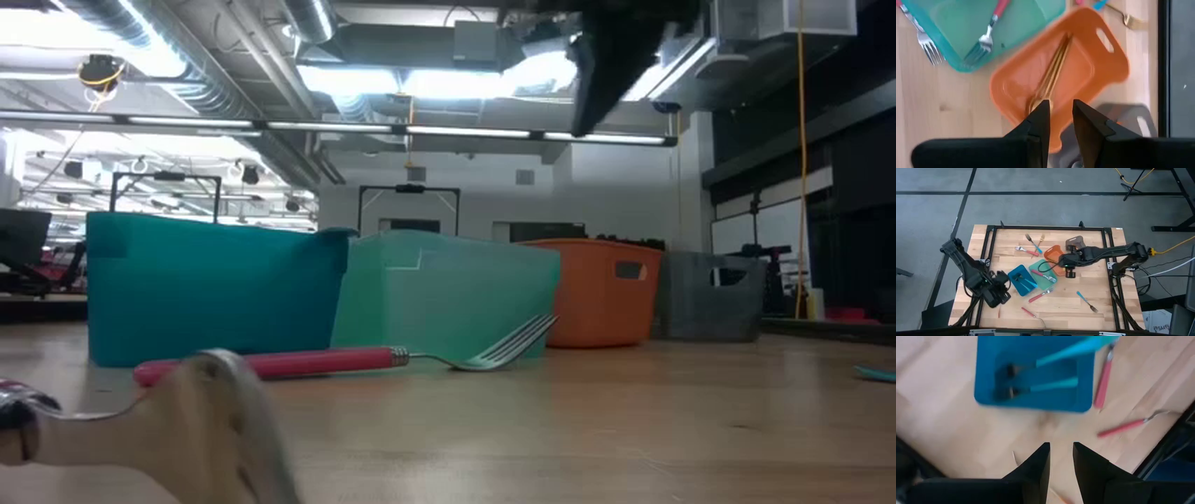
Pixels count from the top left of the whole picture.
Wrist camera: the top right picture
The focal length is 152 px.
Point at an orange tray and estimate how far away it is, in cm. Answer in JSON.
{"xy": [1083, 70], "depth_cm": 30.9}
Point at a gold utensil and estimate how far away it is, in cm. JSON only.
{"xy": [1052, 77], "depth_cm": 28.1}
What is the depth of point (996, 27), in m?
0.26
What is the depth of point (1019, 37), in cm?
27.3
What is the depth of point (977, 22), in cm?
25.2
